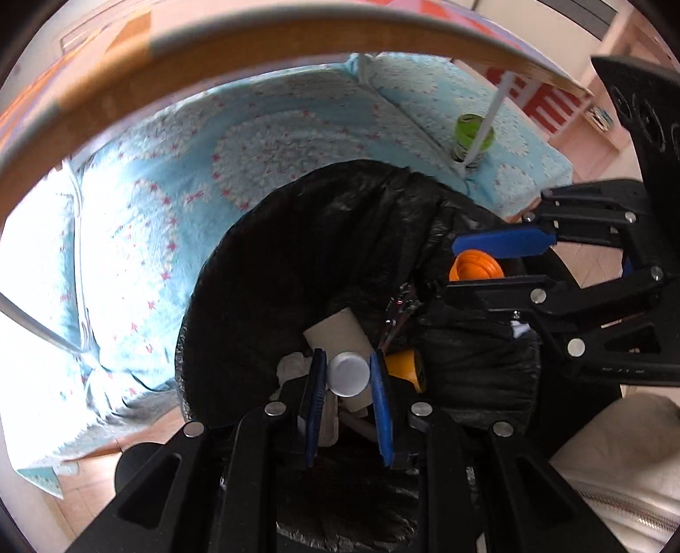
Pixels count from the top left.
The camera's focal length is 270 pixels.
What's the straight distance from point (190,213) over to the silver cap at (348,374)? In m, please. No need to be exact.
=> ~0.31 meters
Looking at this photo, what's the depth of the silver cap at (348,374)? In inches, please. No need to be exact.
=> ~4 inches
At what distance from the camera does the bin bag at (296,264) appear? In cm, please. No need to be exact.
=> ~19 centimeters
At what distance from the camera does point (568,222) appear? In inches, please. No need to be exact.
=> ~4 inches
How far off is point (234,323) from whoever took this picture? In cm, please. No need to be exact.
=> ~15 centimeters
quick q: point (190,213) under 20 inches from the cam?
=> yes
